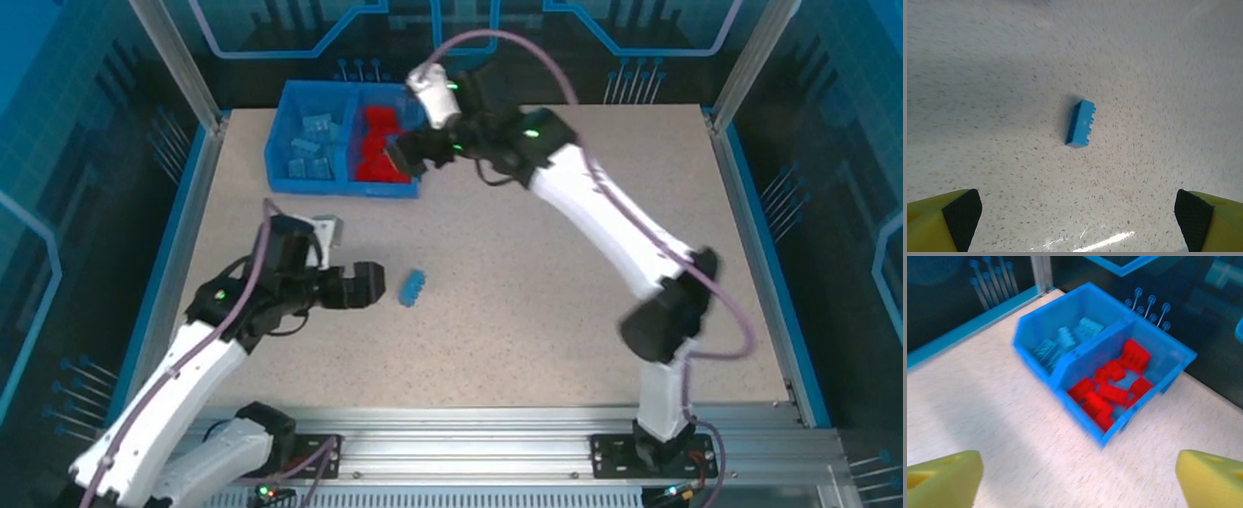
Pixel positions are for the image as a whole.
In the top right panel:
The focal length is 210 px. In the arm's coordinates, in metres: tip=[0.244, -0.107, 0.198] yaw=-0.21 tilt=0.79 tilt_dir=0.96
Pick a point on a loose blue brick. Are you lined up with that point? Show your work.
Loose blue brick: pixel (1081, 124)
Where the gripper would land if lowered vertically: (1025, 184)
Error right in the picture ≈ 0.064 m
Error up in the picture ≈ 0.078 m
Picture right, in the arm's axes = (cos(yaw), sin(yaw)) = (cos(-0.21), sin(-0.21)) = (0.978, -0.208)
Picture up, in the arm's axes = (-sin(yaw), cos(yaw)) = (0.208, 0.978)
Move = error right · picture right + error up · picture up = 0.064 · (0.978, -0.208) + 0.078 · (0.208, 0.978) = (0.079, 0.063) m
Goal = tip + move = (0.244, -0.107) + (0.079, 0.063) = (0.323, -0.044) m
Length of the move = √(0.079² + 0.063²) = 0.101 m
Lined up (within 0.02 m)? 0.101 ≥ 0.02, so no
